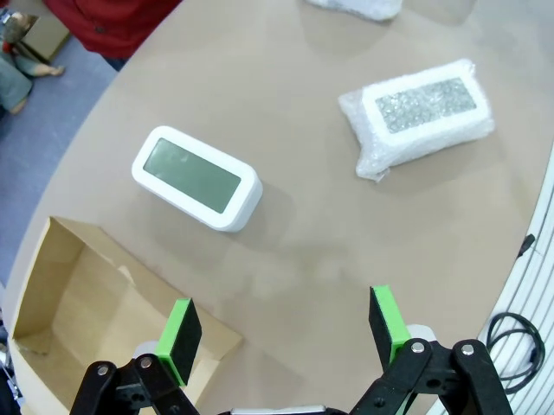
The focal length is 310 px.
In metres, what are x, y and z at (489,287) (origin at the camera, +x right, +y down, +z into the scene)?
(0.237, 0.084, 0.294)

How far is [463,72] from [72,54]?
2.35 meters

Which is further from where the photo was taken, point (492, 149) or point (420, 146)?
point (492, 149)

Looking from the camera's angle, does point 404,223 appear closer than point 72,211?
Yes

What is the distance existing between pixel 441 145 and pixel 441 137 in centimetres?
1.9

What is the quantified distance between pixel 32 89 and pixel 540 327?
112.39 inches

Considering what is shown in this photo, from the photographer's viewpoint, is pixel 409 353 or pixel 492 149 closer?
pixel 409 353

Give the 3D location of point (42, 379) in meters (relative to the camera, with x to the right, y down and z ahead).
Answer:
(-0.283, 0.198, 0.258)

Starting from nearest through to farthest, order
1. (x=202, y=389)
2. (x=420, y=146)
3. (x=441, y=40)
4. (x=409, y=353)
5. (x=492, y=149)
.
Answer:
(x=409, y=353) < (x=202, y=389) < (x=420, y=146) < (x=492, y=149) < (x=441, y=40)

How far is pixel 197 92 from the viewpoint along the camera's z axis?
1.235 ft

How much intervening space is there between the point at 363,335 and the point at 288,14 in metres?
0.42

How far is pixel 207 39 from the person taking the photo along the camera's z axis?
0.39 m

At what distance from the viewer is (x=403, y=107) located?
284 millimetres

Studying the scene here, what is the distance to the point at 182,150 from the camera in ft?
1.03

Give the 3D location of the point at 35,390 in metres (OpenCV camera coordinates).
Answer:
(-0.300, 0.218, 0.254)

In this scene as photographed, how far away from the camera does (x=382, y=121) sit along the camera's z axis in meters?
0.28

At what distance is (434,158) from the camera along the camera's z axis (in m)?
0.33

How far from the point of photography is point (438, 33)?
350mm

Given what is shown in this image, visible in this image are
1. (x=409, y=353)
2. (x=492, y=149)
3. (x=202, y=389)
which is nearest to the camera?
(x=409, y=353)

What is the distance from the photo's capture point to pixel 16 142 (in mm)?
1623

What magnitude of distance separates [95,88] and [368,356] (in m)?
1.97

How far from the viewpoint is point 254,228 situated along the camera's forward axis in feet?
1.11

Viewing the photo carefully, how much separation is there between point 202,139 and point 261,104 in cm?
8.3
